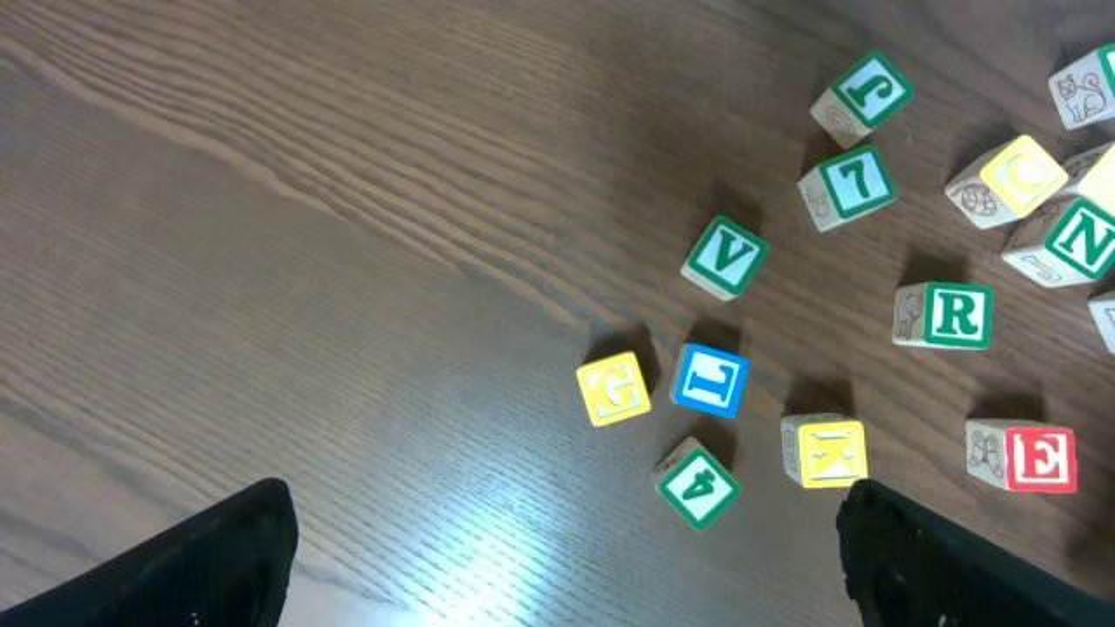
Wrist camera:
- Give the depth of the yellow block @ 610,377 relative to the camera. [centimeters]
- About 27.6 centimetres
- Would the blue block @ 709,373 make it through a 1.3 centimetres-wide passage? Answer yes or no.
- No
- How about the yellow block @ 610,377, does it exceed 6 centimetres across? Answer yes or no.
- No
- Camera distance of the blue block @ 709,373? [centimeters]
- About 27.2 centimetres
